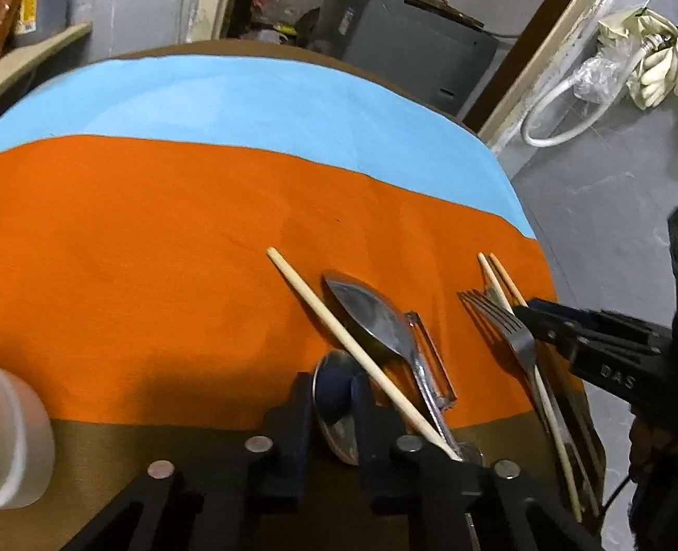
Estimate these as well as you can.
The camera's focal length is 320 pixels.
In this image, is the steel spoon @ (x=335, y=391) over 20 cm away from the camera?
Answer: No.
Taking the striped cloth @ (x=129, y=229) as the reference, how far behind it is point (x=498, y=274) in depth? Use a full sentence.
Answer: The depth of point (x=498, y=274) exceeds that of the striped cloth @ (x=129, y=229) by 8.7 cm.
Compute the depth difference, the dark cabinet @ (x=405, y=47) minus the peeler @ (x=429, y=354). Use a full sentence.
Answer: The distance from the camera to the dark cabinet @ (x=405, y=47) exceeds that to the peeler @ (x=429, y=354) by 64.2 cm.
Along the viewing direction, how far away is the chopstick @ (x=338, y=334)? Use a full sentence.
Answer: The range from the camera to the chopstick @ (x=338, y=334) is 12.6 cm.
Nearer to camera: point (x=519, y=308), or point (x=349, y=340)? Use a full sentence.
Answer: Of point (x=519, y=308) and point (x=349, y=340), the one in front from the camera's view is point (x=349, y=340).
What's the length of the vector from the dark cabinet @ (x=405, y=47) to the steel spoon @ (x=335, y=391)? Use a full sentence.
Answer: The distance of the dark cabinet @ (x=405, y=47) from the steel spoon @ (x=335, y=391) is about 102.9 cm.
